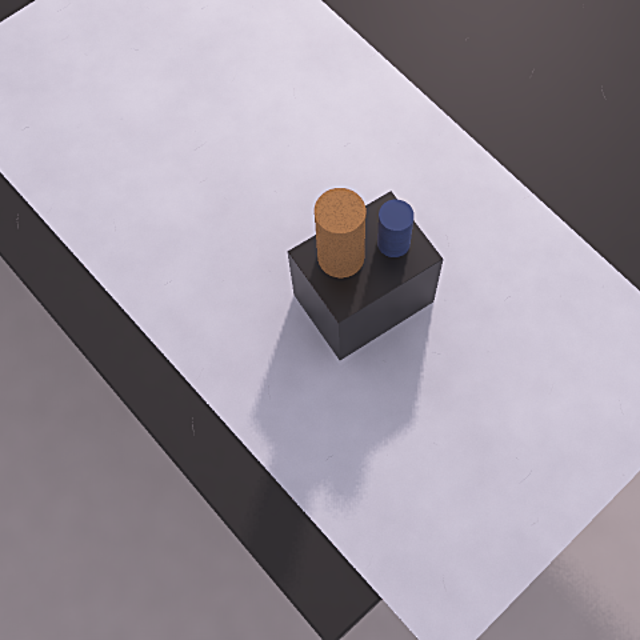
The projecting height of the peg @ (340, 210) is 0.068 meters.
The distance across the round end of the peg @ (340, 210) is 0.033 meters.
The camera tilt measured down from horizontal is 69°.
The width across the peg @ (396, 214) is 0.023 meters.
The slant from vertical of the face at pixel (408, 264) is 90°.
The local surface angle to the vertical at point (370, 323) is 0°.
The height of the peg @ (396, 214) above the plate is 0.041 meters.
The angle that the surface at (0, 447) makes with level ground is 0°.
